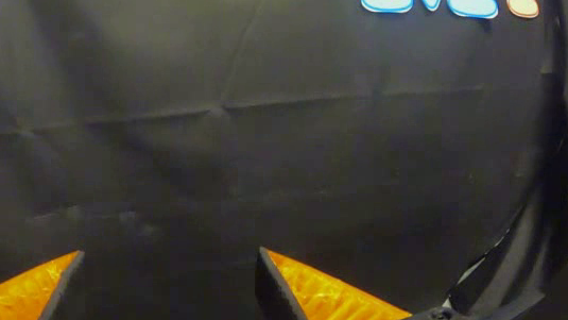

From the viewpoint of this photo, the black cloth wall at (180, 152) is 54.8 cm away.
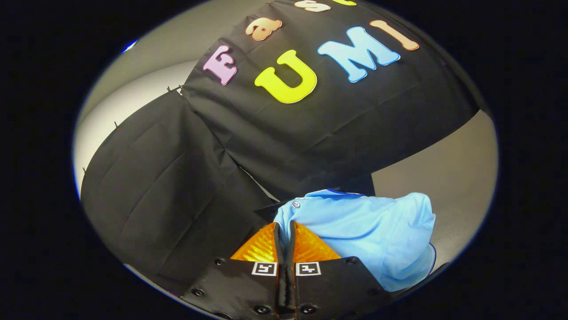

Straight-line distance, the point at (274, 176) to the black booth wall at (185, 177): 55.9 cm.
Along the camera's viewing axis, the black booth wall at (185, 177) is 69.3 cm out.
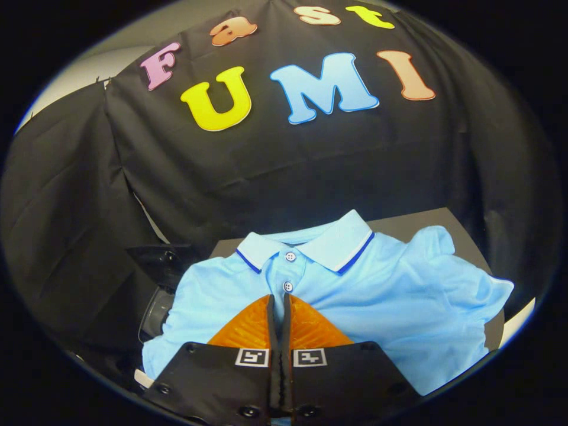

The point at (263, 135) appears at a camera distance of 72.4 cm.
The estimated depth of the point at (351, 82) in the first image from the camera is 62.3 cm.
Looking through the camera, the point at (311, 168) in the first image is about 65.4 cm away.
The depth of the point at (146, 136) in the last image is 70.7 cm.
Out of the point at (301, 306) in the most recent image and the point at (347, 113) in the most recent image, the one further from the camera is the point at (347, 113) in the most recent image.
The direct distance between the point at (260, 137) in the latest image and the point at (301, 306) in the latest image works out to 75.0 cm.
